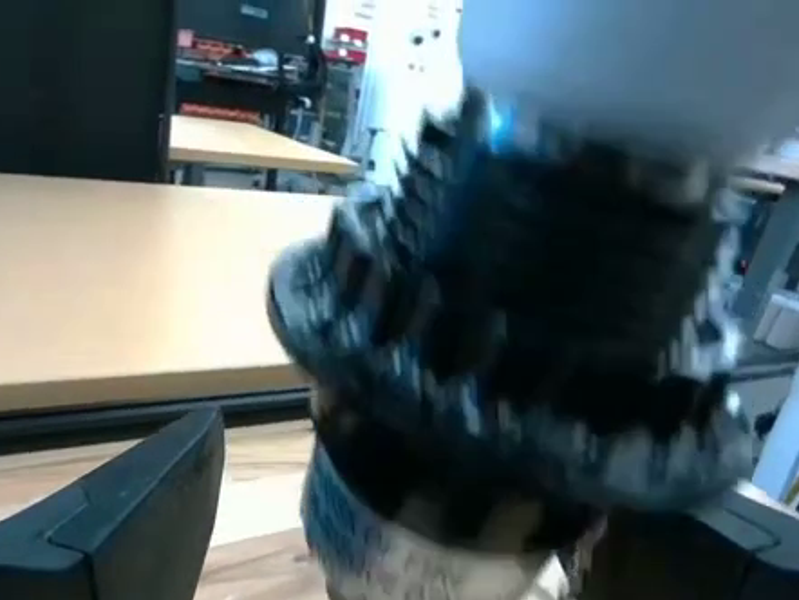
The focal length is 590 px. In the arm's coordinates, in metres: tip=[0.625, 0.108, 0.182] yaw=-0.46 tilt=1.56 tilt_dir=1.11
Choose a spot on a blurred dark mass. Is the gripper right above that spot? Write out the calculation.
Blurred dark mass: pixel (517, 344)
Spot straight below the gripper: below the picture
Offset right in the picture ≈ 0.004 m
Offset up in the picture ≈ -0.037 m, after correcting for the viewing angle (in raw pixels, the point is above the landing spot)
Picture right, in the arm's axes = (cos(yaw), sin(yaw)) = (cos(-0.46), sin(-0.46)) = (0.896, -0.444)
Picture up, in the arm's axes = (-sin(yaw), cos(yaw)) = (0.444, 0.896)
Move = offset right × picture right + offset up × picture up = 0.004 × (0.896, -0.444) + (-0.037) × (0.444, 0.896) = (-0.013, -0.035) m
Goal = tip + move = (0.625, 0.108) + (-0.013, -0.035) = (0.612, 0.073) m
Distance to move = √((-0.013)² + (-0.035)²) = 0.037 m
Lined up (within 0.02 m)? 0.037 ≥ 0.02, so no
